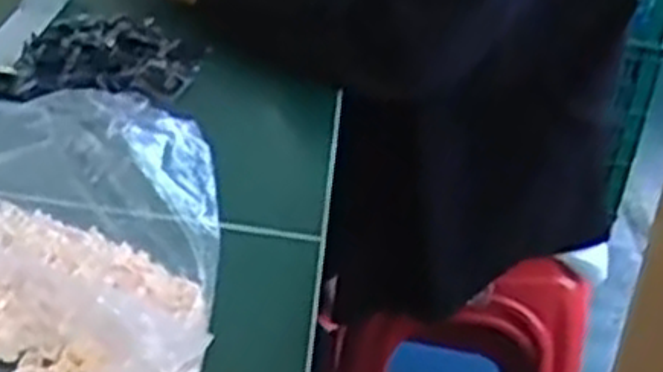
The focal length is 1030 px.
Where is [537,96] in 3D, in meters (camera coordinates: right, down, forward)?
(0.212, -0.092, 1.095)

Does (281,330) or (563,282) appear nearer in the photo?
(281,330)

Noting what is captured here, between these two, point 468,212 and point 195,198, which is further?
point 468,212

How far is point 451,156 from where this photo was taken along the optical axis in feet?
3.659

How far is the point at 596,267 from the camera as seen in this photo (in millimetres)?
1253

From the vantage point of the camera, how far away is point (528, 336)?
49.79 inches

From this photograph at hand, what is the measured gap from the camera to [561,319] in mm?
1270

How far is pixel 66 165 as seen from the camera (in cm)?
65.9

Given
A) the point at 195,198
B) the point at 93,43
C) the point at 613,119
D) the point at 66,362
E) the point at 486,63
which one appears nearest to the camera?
the point at 66,362

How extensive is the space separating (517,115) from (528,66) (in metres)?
0.056

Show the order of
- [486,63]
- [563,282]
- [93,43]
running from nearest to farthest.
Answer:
[93,43] < [486,63] < [563,282]

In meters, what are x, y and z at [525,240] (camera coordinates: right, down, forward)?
(0.219, 0.062, 1.200)

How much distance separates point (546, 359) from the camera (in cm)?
128.5

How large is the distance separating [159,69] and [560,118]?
1.458ft

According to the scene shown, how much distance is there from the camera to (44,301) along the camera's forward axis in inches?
22.82

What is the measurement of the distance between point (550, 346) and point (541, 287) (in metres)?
0.088

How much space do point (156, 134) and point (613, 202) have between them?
1736 mm

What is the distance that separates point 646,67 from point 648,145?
0.169 metres

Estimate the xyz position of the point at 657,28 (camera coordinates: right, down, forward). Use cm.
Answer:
(65.8, -32.0, 217.0)

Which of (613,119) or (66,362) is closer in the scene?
(66,362)

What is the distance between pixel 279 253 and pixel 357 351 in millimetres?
593

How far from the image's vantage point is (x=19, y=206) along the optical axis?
67.9 cm

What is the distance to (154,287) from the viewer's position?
602mm
